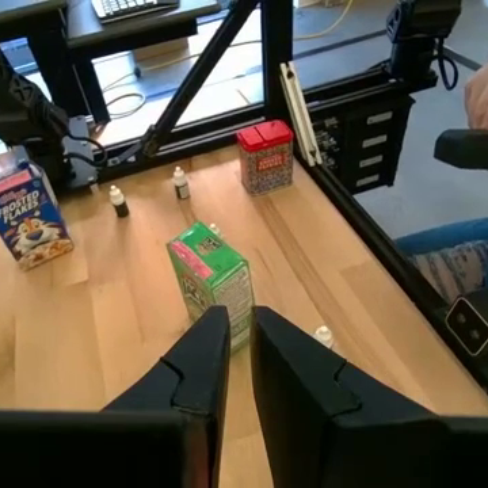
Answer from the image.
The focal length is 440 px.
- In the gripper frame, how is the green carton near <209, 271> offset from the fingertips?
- right 0.001 meters, then down 0.088 meters, then forward 0.242 meters
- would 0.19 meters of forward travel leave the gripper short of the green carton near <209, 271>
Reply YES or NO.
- YES
